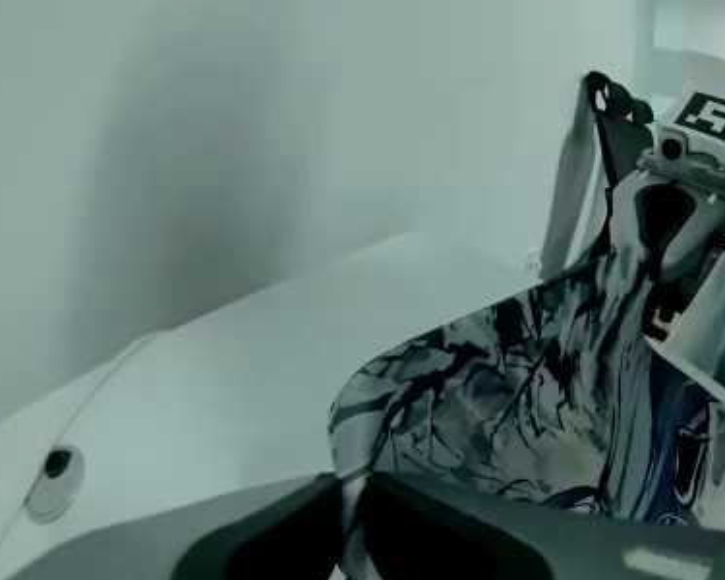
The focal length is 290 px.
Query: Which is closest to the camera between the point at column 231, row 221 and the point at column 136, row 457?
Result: The point at column 136, row 457.
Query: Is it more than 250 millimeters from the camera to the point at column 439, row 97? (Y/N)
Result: Y.
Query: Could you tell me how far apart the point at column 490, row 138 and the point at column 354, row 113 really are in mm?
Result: 371 millimeters.
